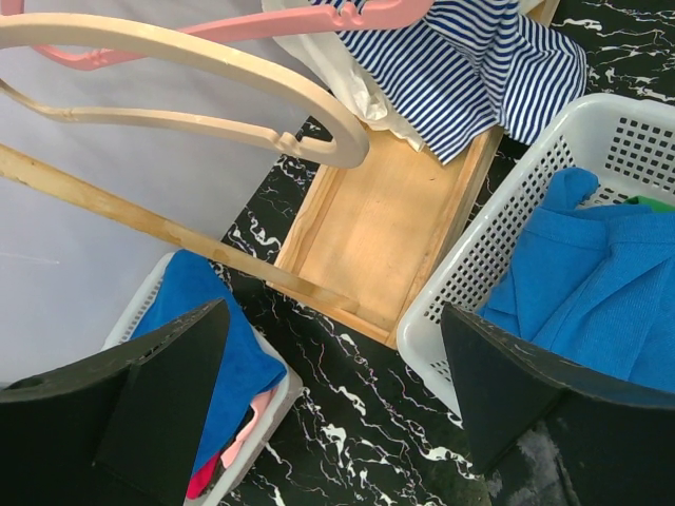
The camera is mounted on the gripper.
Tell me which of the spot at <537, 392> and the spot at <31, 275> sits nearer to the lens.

the spot at <537, 392>

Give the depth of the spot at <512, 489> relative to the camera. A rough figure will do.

9 centimetres

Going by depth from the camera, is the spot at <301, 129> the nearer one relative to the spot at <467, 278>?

no

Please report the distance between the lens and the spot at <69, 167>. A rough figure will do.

54 centimetres

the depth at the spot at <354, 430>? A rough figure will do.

55 centimetres

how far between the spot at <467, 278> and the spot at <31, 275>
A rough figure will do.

60 centimetres

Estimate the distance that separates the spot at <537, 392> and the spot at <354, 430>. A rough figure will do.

51 centimetres

